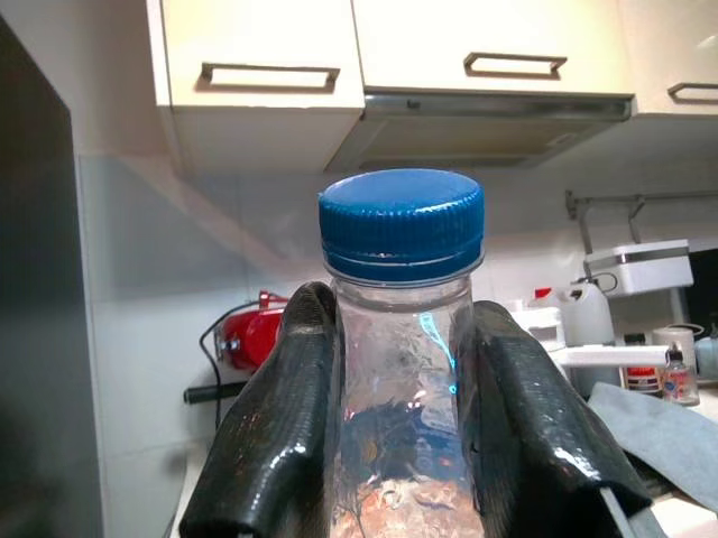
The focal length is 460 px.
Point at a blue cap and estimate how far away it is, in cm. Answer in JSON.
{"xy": [401, 223], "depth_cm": 7.0}
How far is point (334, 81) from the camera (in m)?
0.682
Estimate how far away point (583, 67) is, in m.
0.843
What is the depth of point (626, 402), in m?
0.701
